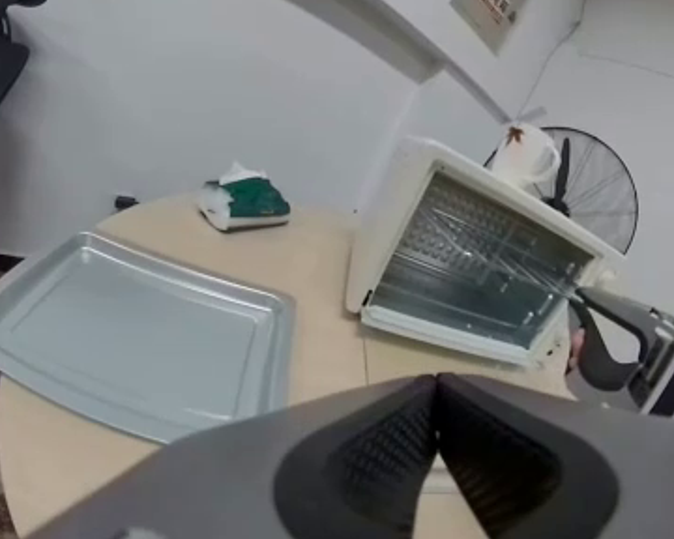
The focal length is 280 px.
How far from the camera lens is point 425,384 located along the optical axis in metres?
0.099

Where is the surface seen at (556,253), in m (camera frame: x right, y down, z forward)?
(0.350, -0.020, 0.363)

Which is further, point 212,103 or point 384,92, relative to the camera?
point 384,92

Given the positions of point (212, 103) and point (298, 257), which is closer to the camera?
point (298, 257)

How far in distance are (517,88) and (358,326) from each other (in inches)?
67.51

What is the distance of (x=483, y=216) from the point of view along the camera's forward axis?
0.340 meters

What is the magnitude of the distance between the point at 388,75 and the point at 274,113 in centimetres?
54.9

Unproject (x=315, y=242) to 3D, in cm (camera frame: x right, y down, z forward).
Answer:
(-4.5, -5.6, 59.7)

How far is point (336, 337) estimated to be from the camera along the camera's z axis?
378 mm

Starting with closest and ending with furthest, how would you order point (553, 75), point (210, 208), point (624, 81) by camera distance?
point (210, 208), point (624, 81), point (553, 75)

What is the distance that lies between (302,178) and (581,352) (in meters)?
1.298

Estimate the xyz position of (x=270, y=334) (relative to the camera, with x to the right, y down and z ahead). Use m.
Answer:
(-0.078, 0.075, 0.341)

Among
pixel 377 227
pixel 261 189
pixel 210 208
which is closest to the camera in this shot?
pixel 377 227

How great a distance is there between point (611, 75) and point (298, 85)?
1.710 meters

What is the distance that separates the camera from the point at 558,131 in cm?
81.3

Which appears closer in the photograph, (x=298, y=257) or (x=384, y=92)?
(x=298, y=257)

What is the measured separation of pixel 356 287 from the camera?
0.389 meters

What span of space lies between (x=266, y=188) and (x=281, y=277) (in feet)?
0.659

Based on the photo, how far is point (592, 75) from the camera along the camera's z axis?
95.2 cm

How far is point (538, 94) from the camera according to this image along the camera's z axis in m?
1.246

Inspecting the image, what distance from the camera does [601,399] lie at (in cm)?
13.3

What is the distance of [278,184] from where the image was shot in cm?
128.4

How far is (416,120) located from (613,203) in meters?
1.001
